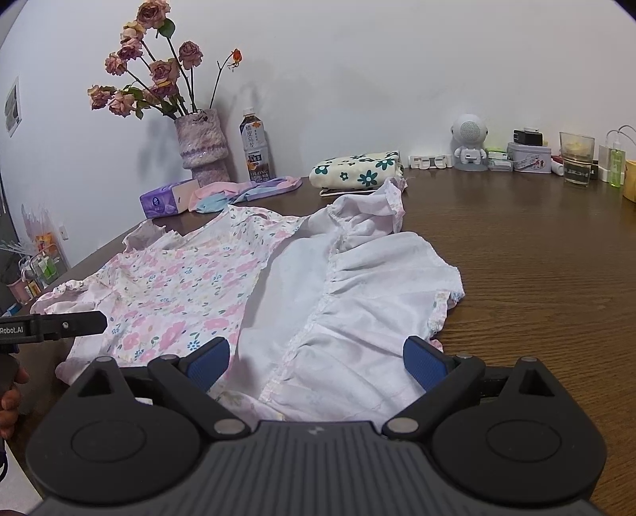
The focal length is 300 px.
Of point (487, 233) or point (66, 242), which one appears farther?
point (66, 242)

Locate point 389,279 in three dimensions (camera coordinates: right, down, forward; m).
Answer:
(0.058, 0.008, 0.234)

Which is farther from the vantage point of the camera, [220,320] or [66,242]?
[66,242]

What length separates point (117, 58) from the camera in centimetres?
50.3

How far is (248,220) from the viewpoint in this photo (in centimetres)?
39.9

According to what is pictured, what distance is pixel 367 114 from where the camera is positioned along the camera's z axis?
25.73 inches

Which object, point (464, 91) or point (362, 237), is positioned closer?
point (362, 237)

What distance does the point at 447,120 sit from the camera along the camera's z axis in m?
0.60

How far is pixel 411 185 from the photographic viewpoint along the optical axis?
20.43 inches

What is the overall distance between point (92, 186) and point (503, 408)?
4.949ft

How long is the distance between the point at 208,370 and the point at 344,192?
465 mm

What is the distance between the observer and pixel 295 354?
0.17 m

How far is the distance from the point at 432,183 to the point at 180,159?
0.77 m

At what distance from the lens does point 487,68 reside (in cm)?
50.1

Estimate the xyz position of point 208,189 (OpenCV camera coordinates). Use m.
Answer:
(-0.263, -0.192, 0.665)

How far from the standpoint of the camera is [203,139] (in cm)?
67.8

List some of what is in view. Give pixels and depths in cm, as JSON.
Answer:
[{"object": "bottle", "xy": [256, 147], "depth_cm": 70.0}, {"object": "already folded cloth", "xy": [358, 171], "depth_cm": 49.2}]

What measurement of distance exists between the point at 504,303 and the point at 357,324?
0.12 metres
